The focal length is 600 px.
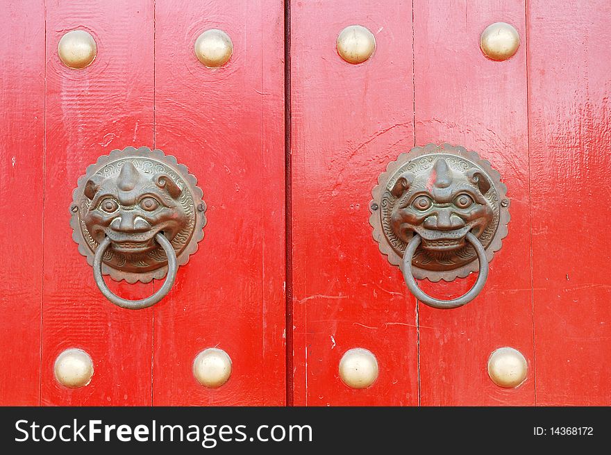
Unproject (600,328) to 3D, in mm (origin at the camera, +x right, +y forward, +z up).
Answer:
(450, 911, -154)

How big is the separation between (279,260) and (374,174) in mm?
198

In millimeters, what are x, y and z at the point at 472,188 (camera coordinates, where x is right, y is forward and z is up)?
(238, 854, 55)

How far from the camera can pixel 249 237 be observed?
92 cm

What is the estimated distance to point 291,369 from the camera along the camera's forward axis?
93 cm

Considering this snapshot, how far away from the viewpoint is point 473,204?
857 mm

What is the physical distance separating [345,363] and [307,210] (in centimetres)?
24

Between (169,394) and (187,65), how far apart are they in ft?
1.68

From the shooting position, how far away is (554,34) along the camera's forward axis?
36.7 inches

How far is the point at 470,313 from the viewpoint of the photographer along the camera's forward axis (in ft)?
3.01

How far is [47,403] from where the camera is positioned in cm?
92

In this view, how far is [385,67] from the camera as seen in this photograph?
93 centimetres

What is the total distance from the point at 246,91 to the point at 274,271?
28cm

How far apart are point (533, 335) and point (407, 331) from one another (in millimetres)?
192

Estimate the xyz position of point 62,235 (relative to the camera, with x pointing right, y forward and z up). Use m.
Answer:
(-0.38, 0.93, -0.01)

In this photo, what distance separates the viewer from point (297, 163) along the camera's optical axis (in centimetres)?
93

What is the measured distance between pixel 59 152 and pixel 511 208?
71 cm

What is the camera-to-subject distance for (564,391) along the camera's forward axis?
91cm
